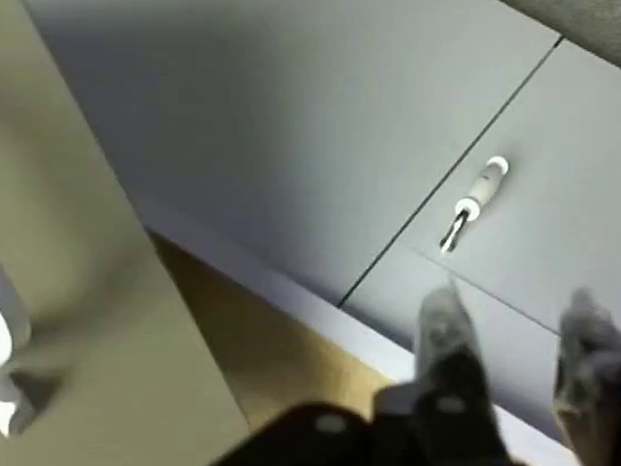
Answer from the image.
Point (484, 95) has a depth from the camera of 87.8cm.
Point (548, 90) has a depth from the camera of 93.3cm.
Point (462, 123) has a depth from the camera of 81.4cm.
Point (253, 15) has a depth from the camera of 84.9cm.
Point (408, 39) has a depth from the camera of 92.3cm.
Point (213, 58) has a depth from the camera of 76.5cm.
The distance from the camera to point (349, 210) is 65.5cm.
